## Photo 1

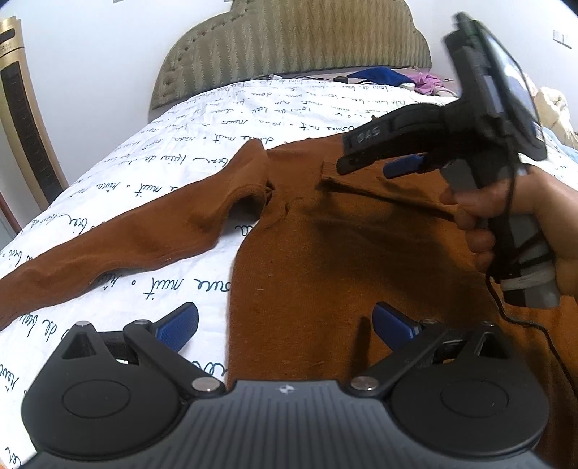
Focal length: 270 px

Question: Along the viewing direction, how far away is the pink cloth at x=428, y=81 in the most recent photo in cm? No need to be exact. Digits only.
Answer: 91

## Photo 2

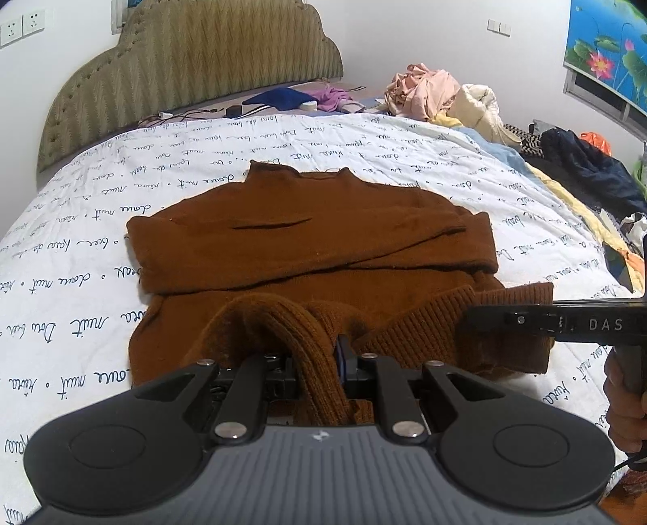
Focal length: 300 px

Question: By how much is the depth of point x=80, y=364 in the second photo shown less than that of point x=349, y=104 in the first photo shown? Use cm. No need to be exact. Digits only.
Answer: 30

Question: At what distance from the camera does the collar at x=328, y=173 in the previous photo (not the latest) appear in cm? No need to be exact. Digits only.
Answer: 27

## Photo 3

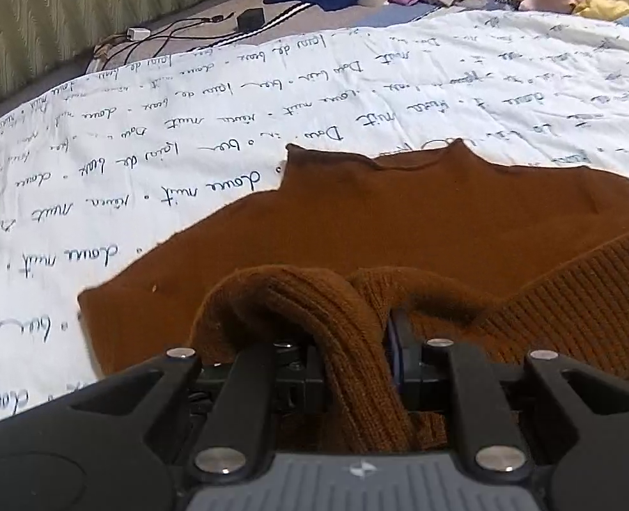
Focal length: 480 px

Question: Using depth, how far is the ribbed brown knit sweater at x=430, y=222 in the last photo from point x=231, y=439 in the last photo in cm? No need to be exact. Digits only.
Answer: 32

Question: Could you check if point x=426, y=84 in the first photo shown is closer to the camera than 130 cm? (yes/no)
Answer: Yes

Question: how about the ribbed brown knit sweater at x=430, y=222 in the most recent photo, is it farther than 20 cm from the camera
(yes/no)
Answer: Yes

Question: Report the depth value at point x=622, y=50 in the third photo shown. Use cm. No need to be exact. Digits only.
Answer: 56

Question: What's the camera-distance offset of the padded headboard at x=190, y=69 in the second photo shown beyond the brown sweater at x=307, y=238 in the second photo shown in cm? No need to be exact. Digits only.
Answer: 65

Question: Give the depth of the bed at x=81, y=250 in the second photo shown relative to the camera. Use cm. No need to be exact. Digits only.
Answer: 30

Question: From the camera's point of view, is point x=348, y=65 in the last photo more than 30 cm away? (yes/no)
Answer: Yes

